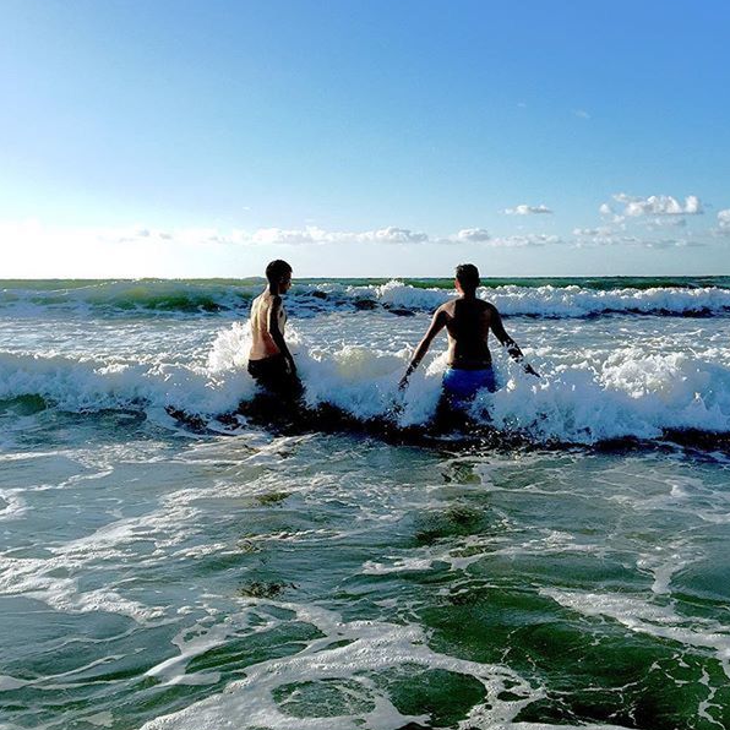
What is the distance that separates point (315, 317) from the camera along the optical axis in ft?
68.3

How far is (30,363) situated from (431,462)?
673 cm

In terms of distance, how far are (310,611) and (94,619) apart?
3.35 feet

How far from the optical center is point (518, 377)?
332 inches

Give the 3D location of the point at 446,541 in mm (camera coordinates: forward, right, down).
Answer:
(4505, 502, 1092)

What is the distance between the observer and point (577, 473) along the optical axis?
6.37 m

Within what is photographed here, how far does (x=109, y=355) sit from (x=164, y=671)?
1053cm

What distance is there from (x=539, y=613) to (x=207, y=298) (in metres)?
20.7

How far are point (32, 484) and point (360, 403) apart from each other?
13.1 ft

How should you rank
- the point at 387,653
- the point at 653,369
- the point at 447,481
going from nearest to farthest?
the point at 387,653 → the point at 447,481 → the point at 653,369

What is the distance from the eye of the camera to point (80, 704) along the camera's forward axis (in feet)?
8.91

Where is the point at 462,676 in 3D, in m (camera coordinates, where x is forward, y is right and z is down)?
(2.89, 0.39, 1.23)

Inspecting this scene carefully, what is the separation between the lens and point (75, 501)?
5.56 meters

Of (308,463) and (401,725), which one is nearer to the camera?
(401,725)

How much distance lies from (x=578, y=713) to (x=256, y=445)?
5.40 metres

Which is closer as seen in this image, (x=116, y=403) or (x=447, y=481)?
(x=447, y=481)

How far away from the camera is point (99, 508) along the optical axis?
5.36 metres

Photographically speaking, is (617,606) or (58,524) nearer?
(617,606)

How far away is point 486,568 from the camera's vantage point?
4.01 m

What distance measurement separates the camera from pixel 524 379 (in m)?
8.42

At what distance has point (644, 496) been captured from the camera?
18.3 feet

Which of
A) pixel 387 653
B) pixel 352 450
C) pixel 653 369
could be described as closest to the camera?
pixel 387 653

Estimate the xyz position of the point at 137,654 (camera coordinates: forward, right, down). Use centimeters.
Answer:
(312, -97, 124)
